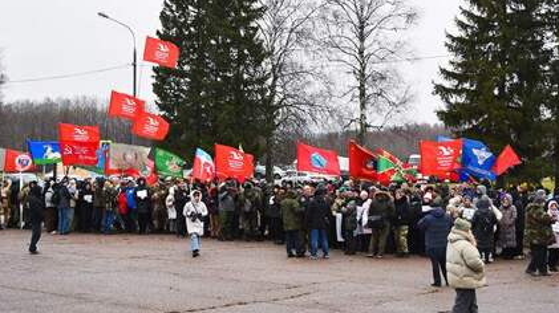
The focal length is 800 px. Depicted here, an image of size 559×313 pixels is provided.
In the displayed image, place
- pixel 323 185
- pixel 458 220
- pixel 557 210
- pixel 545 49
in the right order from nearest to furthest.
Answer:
pixel 458 220 < pixel 557 210 < pixel 323 185 < pixel 545 49

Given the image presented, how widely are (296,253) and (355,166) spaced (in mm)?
4908

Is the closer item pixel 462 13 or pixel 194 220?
pixel 194 220

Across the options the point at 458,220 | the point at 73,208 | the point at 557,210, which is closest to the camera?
the point at 458,220

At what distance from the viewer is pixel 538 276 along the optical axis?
52.8ft

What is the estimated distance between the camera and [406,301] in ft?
41.6

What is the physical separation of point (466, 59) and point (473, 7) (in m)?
2.60

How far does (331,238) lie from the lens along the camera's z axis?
74.1 feet

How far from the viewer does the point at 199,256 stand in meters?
19.5

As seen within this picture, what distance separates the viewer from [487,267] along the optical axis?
17737 mm

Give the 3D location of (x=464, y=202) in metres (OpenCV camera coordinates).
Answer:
(4.30, 1.07, 18.45)

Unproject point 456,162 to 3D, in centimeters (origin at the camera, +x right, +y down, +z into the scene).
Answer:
(516, 17, 2315)

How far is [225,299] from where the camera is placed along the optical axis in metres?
12.8

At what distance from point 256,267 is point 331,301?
16.0 feet

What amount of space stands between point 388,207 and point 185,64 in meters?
30.3

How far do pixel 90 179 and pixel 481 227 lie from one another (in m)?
16.0

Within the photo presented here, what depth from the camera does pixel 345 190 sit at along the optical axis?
22805 mm

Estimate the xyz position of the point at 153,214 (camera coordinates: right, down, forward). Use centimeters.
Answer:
(-419, 192, 2680)

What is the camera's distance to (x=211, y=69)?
4624cm

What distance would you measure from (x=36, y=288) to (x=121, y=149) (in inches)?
748

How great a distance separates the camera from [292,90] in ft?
147

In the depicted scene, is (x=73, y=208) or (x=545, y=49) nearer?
(x=73, y=208)

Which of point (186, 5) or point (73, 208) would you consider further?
point (186, 5)
